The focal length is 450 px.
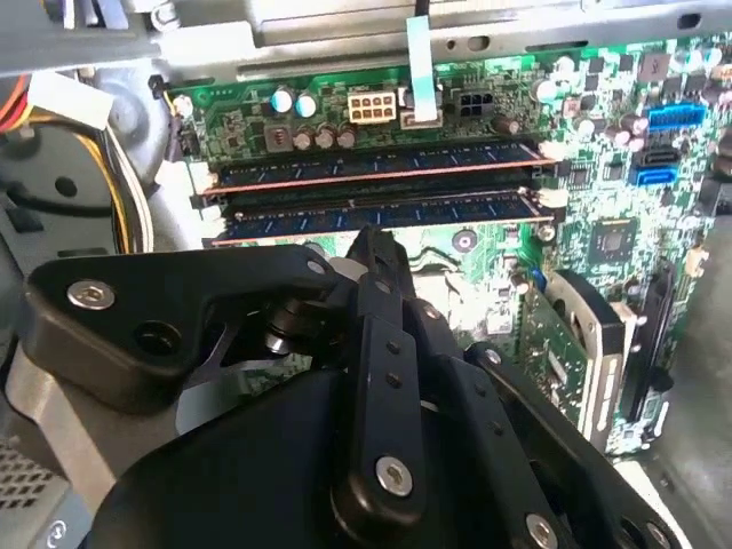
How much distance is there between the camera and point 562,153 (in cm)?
17.6

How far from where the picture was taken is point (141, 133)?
206 mm

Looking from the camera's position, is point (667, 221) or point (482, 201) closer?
point (482, 201)

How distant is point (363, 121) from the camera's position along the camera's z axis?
0.597ft

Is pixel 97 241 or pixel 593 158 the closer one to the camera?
pixel 593 158

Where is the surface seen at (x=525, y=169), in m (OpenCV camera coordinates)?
(0.069, -0.044, 0.192)

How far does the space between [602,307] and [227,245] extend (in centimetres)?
16.0

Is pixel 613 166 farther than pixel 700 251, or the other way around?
pixel 700 251

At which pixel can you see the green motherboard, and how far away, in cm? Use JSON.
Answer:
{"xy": [480, 80], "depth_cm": 18.5}

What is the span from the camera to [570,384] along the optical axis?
18.5cm

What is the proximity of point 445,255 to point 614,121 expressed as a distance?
0.306 ft

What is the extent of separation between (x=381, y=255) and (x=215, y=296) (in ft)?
0.214

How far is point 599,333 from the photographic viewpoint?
165 mm

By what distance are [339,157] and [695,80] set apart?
5.86 inches

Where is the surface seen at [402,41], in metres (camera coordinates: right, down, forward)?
(0.016, -0.097, 0.188)

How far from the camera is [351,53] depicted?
7.46 inches

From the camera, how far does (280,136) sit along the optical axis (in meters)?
0.189

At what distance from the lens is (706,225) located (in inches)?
8.48
